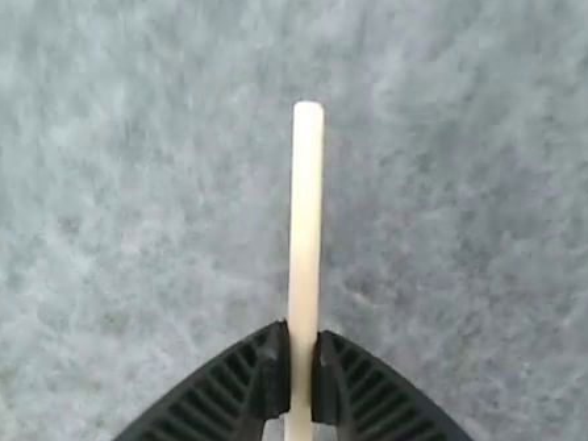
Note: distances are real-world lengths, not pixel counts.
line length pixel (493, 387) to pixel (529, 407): 1 cm.
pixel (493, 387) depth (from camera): 14 cm.
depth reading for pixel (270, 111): 17 cm.
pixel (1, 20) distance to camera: 20 cm.
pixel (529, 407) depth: 14 cm.
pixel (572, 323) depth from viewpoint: 13 cm.
